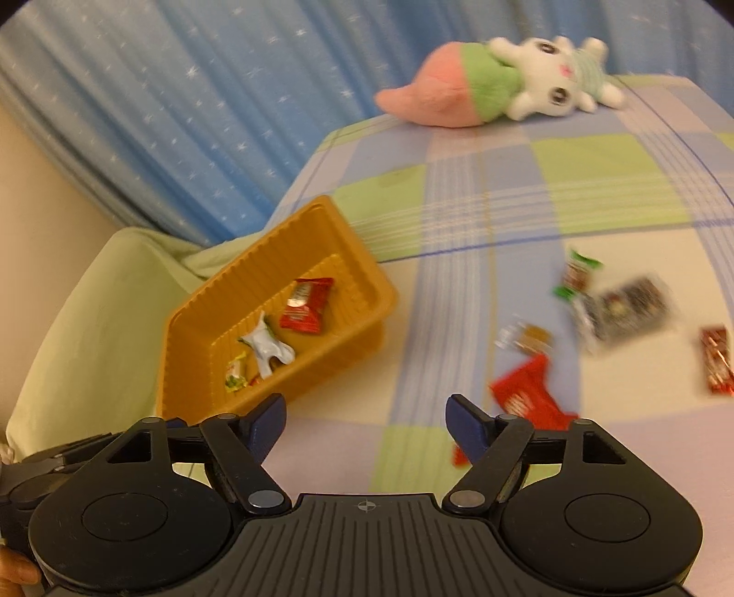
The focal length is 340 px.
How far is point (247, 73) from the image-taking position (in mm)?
624

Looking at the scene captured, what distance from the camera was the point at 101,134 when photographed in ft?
2.571

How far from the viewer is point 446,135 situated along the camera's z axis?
46.0cm

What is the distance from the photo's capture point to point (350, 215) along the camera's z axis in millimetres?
448

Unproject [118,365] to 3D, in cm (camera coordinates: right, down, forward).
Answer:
(-83.5, 15.9, 93.7)

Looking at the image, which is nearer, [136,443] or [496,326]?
[136,443]

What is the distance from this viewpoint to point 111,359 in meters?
0.917

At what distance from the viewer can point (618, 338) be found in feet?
0.663

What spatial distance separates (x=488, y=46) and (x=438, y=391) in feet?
1.493

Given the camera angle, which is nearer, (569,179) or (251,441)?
(251,441)

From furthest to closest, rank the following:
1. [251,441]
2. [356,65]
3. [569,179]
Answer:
[356,65] > [569,179] > [251,441]

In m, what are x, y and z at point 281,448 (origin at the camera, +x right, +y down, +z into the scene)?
(-0.077, 0.119, 0.294)

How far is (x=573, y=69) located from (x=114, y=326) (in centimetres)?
134.5

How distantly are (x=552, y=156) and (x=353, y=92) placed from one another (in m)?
0.491

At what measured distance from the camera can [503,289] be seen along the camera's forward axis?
0.279 m

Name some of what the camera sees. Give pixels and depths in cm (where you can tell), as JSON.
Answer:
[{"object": "green-and-brown candy", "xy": [579, 273], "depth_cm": 23.1}, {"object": "dark packet", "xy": [631, 312], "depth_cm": 19.0}, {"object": "orange tray", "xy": [353, 257], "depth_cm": 30.3}, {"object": "small brown candy", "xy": [528, 339], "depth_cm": 23.4}, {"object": "red bar", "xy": [716, 362]}, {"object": "red pack", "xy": [525, 391], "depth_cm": 20.2}]

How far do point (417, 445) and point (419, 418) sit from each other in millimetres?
22

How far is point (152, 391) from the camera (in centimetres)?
104.9
